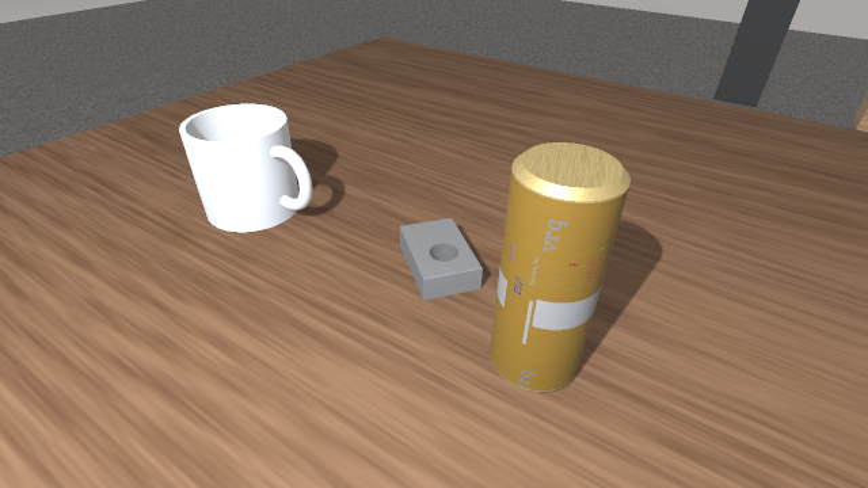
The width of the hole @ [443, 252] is 2 centimeters.
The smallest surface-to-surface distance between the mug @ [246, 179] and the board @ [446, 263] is 8 centimeters.
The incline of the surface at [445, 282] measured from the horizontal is 89 deg.
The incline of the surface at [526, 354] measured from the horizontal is 90 deg.
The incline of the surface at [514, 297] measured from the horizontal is 90 deg.
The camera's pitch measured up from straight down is 54 deg.
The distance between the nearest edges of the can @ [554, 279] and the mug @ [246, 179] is 18 centimeters.
